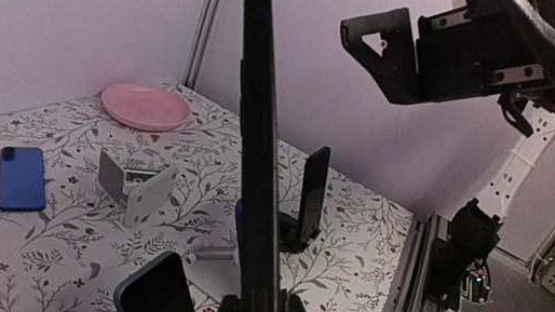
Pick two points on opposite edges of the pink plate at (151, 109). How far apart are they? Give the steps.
Actual size ≈ 19.1 cm
Edge pixels: (101, 100), (188, 116)
Size in pixels = √((188 − 101)² + (116 − 100)²) = 88 px
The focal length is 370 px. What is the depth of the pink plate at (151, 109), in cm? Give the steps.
Depth = focal length × actual size ÷ size in pixels = 370 × 19.1 ÷ 88 = 80.3 cm
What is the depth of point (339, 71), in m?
0.827
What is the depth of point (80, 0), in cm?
62.4
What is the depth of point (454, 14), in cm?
22.1
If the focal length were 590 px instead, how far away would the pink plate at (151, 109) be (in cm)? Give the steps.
Depth = focal length × actual size ÷ size in pixels = 590 × 19.1 ÷ 88 = 128.1 cm
